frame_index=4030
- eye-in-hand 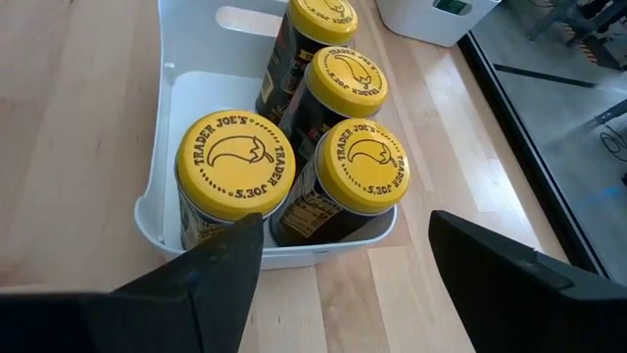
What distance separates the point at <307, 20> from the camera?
7.8 inches
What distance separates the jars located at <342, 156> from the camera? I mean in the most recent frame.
5.9 inches
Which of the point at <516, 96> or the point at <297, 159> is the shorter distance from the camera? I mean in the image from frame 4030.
the point at <297, 159>
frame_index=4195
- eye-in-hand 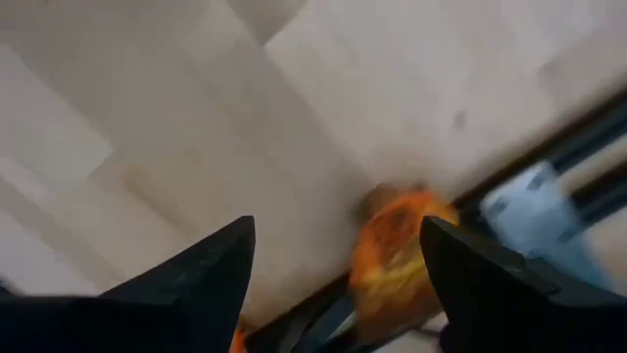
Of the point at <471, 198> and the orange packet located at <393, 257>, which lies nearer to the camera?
the orange packet located at <393, 257>
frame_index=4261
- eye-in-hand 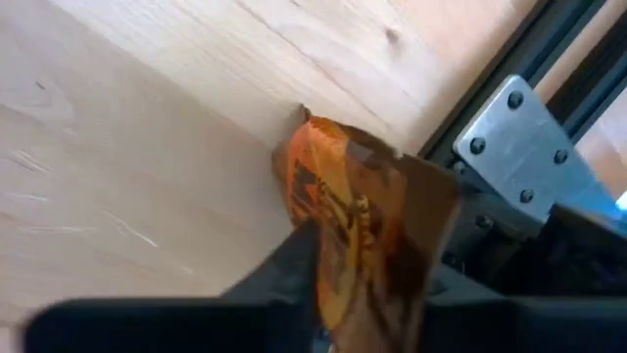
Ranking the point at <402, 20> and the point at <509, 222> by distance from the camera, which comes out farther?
the point at <402, 20>
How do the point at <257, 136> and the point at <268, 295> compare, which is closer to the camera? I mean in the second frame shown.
the point at <257, 136>
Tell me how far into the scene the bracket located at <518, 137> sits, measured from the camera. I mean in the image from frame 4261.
6.8 inches
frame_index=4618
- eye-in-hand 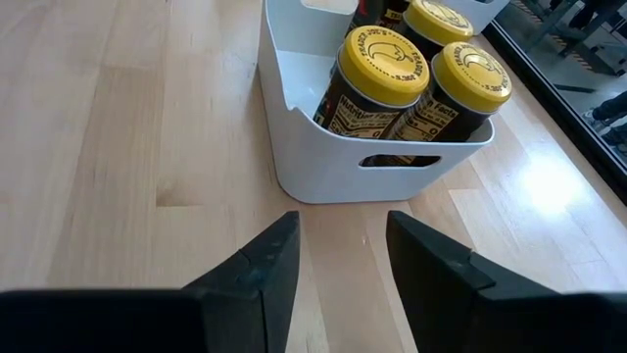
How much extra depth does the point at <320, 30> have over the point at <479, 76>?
5.4 inches
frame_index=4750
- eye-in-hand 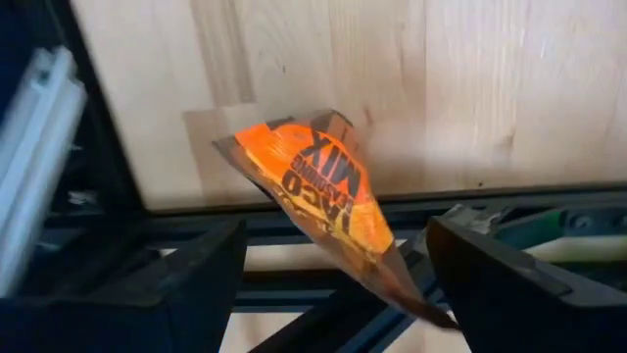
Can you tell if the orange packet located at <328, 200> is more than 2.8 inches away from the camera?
yes
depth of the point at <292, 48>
6.5 inches
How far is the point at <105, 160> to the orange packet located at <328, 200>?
6.5 inches
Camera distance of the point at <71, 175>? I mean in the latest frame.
8.0 inches
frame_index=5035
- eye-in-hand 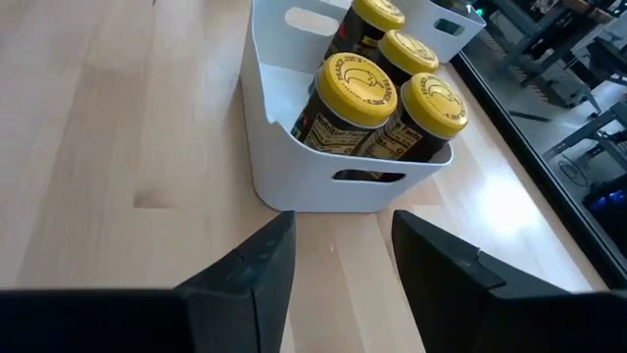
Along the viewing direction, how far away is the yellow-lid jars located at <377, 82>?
7.4 inches
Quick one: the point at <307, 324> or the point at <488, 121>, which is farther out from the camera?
the point at <488, 121>
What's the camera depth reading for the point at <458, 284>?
2.7 inches
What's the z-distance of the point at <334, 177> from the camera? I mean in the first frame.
5.8 inches
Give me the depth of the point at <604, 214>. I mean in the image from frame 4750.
6.2 inches
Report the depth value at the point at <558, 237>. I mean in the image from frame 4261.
4.6 inches
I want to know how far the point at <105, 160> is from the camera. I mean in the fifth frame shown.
8.0 inches
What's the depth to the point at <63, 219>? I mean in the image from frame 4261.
6.1 inches
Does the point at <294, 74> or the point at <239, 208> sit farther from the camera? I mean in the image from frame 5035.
the point at <294, 74>
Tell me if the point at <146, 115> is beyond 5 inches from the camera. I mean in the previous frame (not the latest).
yes
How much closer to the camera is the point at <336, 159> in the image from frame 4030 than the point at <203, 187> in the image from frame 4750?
2.4 inches
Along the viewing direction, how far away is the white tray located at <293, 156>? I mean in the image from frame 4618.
7.8 inches
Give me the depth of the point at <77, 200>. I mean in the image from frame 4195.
10.6 inches
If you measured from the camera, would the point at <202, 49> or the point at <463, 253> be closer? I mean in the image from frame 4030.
the point at <463, 253>
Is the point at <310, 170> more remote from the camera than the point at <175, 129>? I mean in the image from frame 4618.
no
